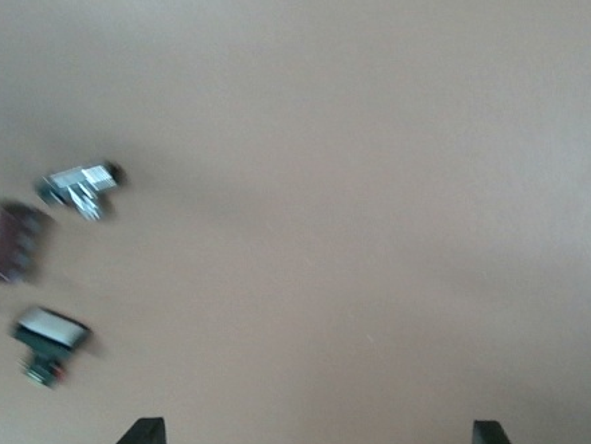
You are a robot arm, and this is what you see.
distance camera the surface at (73,271)
[inches] No need to be exact. Answer in a sentence.
The camera is 18 in from the surface at (73,271).
Estimate the distance that separates the surface at (418,65) and the surface at (73,271). [inches] No need to be exact. Tell me briefly.
Estimated: 13 in.
Given the surface at (248,413) and the surface at (538,146), return the one closer to the camera. Tell me briefly.
Going with the surface at (538,146).
At what distance from the camera does the surface at (134,102) appear in inches? No need to be exact. Tell me briefly.
Close to 17 in.
Okay, the surface at (10,415) versus the surface at (418,65): which one's closer to the camera? Answer in a sentence.
The surface at (418,65) is nearer.
Is the surface at (295,250) less than 30 in out from the lens?
yes
